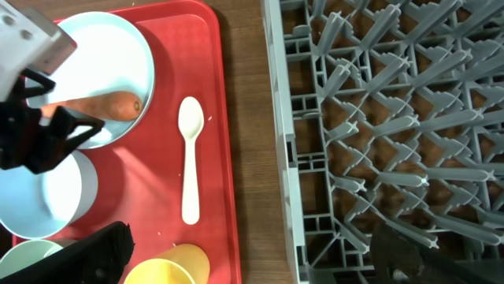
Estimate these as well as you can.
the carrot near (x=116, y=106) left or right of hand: left
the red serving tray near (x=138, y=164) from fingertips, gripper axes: 15 cm left, 10 cm down, 22 cm forward
